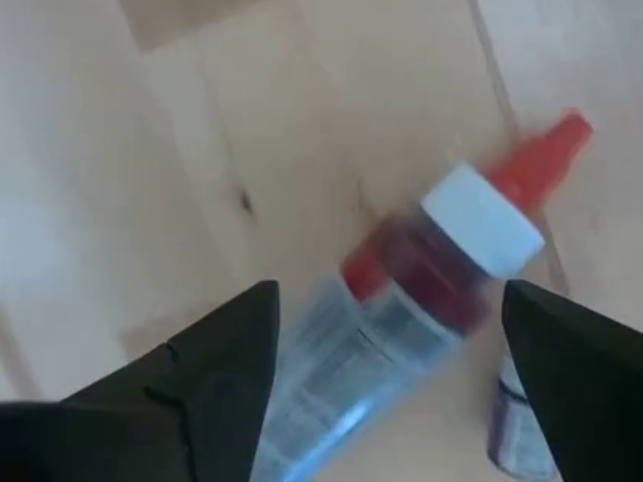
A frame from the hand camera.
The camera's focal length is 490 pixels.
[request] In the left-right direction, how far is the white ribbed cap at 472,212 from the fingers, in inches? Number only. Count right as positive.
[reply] 0.7
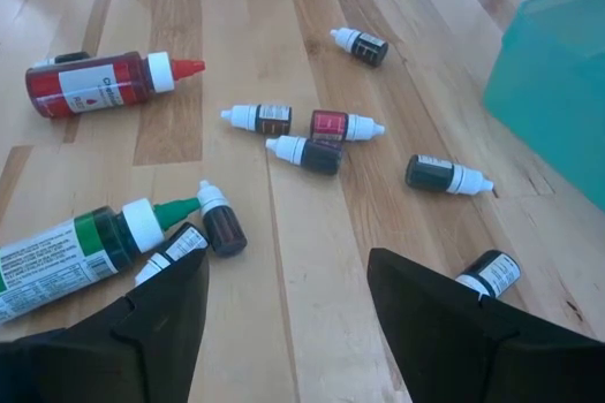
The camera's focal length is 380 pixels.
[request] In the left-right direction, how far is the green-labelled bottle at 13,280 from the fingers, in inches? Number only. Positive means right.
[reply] -4.8
